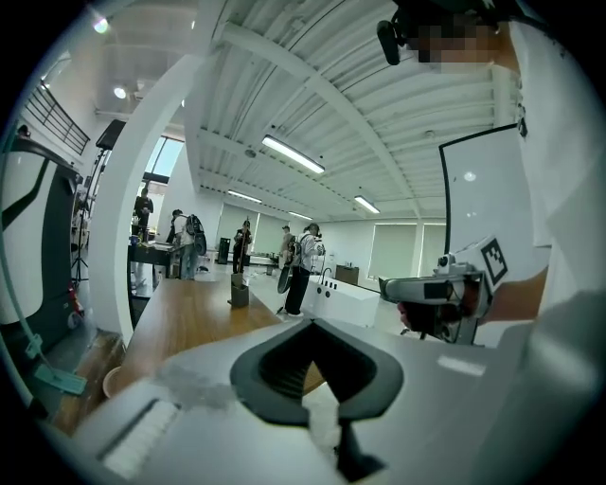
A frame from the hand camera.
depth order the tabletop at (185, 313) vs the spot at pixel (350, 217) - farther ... spot at pixel (350, 217)
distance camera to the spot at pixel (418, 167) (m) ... 1.95
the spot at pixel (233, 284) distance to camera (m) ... 0.69
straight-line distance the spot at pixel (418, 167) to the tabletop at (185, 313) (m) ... 3.35
